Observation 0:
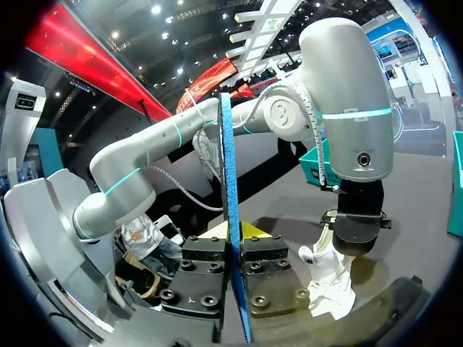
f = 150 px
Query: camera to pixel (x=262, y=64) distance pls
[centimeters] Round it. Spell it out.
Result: Five hundred ninety centimetres
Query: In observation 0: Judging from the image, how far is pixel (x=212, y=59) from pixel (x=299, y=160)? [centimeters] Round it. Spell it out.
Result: Six hundred fifteen centimetres
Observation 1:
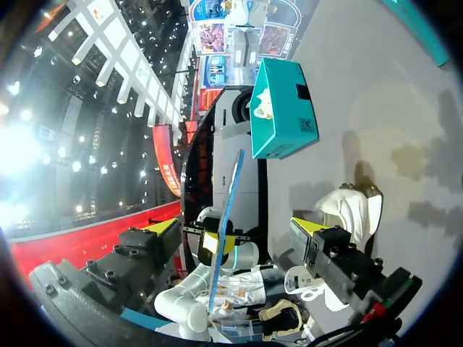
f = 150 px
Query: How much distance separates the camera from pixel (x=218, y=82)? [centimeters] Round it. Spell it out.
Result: Six hundred seven centimetres
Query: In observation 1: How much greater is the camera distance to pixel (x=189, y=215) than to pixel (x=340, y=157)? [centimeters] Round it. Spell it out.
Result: Two hundred thirty-nine centimetres
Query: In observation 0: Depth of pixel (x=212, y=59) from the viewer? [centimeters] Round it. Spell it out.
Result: Five hundred centimetres
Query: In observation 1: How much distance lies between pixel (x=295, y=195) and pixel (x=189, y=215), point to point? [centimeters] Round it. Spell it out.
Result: Two hundred fifty-one centimetres
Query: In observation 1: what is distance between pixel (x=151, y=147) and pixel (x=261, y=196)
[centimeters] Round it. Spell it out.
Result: Five hundred twenty-six centimetres
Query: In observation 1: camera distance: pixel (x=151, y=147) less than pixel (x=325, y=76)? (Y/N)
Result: N
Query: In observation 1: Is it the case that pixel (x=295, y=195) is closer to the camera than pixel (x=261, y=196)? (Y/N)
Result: Y
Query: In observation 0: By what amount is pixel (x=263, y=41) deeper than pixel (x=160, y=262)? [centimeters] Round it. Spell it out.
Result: Three hundred sixty-eight centimetres
